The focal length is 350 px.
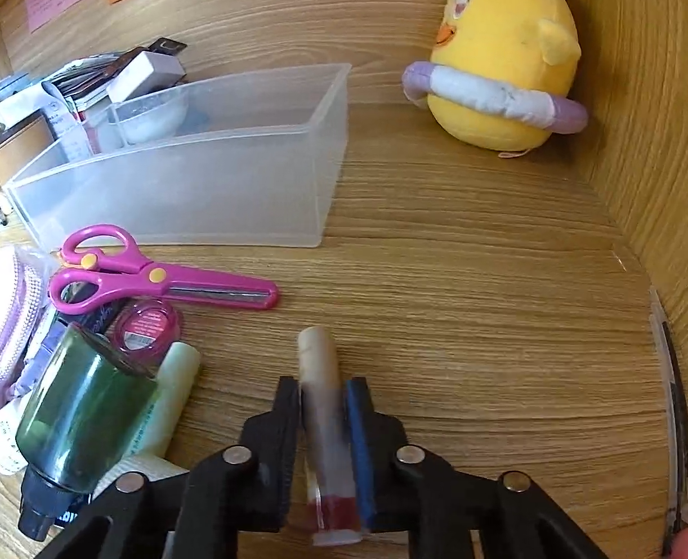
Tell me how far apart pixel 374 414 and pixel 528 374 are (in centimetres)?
8.0

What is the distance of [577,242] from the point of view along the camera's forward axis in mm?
190

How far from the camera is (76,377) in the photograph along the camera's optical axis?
8.4 centimetres

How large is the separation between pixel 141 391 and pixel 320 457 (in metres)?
0.065

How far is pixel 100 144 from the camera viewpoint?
27.4 centimetres

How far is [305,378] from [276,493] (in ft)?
0.187

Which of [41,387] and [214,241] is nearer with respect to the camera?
[41,387]

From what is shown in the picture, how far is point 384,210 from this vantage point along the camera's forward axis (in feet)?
0.716

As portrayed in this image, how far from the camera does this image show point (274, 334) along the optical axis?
15.5 centimetres

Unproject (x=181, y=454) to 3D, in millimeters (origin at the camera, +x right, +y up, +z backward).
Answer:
(-63, -68, -114)

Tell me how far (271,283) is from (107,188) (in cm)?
12.3

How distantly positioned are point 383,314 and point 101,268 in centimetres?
14.9

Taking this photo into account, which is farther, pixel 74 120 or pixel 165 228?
pixel 74 120

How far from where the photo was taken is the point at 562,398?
0.397ft

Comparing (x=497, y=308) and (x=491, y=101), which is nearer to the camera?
(x=497, y=308)

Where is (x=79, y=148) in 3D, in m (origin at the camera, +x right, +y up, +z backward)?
(-0.248, 0.133, -0.246)

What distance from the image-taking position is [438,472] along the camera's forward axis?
2.70 inches

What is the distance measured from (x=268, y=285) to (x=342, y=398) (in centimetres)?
7.4

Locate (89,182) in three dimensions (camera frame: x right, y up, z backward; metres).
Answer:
(-0.156, 0.064, -0.168)

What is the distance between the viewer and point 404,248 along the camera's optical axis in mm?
191

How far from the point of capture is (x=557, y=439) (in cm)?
10.9

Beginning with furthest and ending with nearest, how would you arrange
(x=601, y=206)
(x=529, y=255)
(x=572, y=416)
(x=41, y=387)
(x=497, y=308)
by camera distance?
1. (x=601, y=206)
2. (x=529, y=255)
3. (x=497, y=308)
4. (x=572, y=416)
5. (x=41, y=387)

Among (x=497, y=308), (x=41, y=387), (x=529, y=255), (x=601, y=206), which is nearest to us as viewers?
(x=41, y=387)
